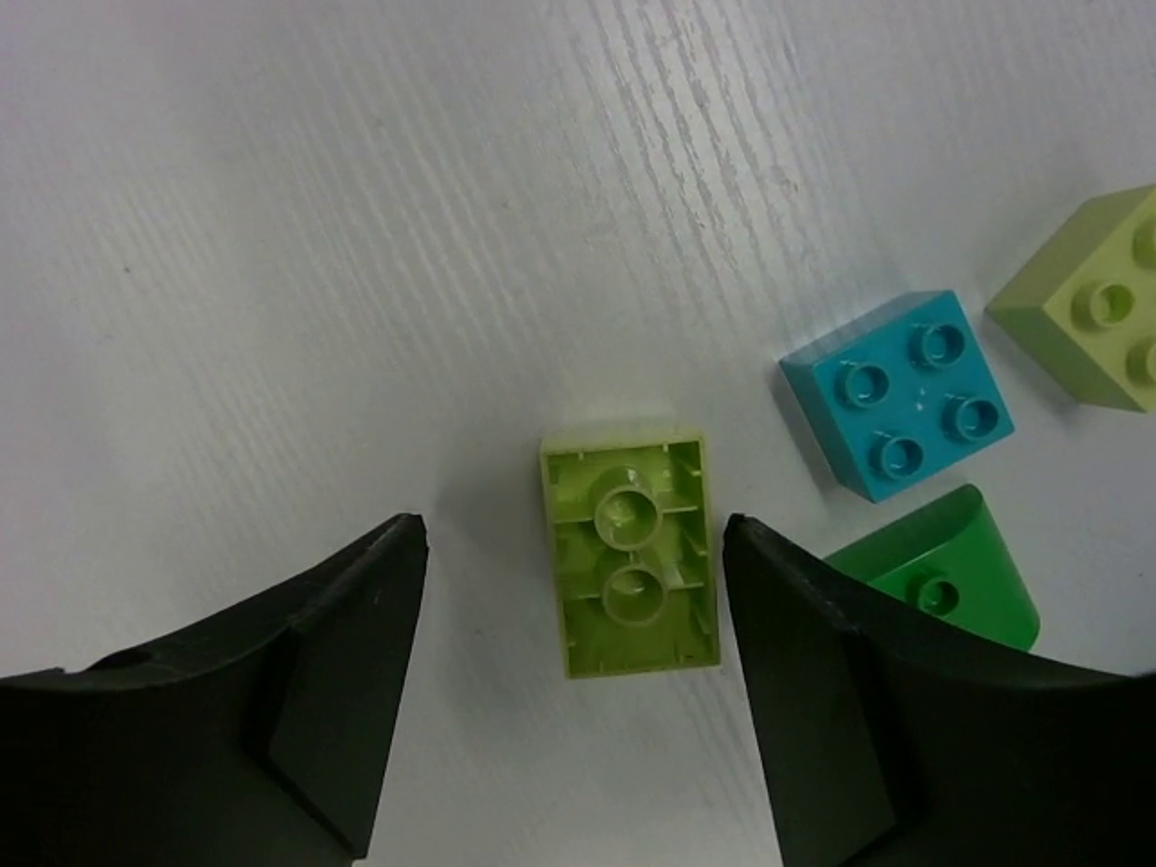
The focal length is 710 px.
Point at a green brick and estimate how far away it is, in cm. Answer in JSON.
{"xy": [945, 560], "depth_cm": 14.1}
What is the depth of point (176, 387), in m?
0.153
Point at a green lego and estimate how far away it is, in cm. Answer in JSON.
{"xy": [627, 510], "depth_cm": 14.0}
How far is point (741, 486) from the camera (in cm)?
15.7
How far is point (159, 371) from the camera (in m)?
0.152
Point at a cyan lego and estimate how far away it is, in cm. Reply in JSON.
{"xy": [896, 392], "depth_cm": 13.5}
